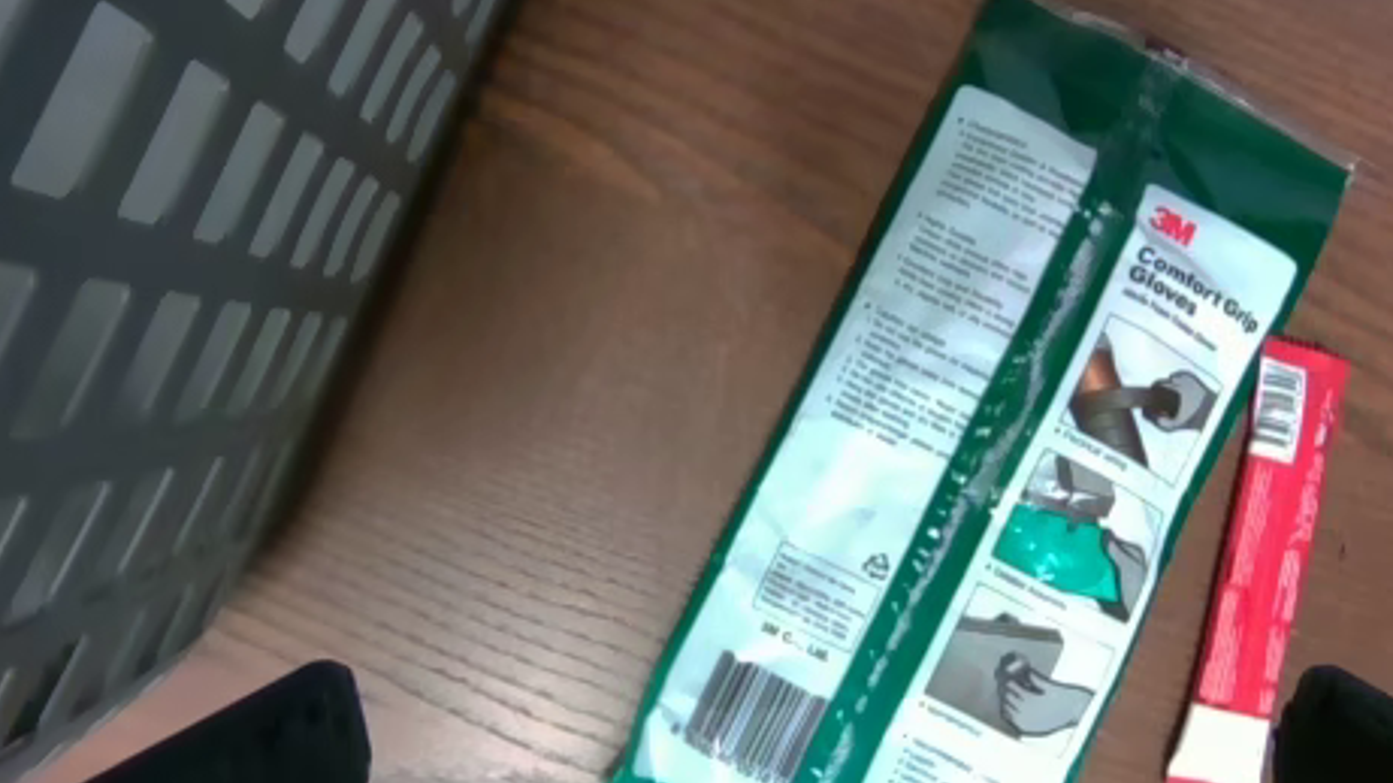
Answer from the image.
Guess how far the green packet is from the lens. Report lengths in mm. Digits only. 305
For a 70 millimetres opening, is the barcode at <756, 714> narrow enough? Yes
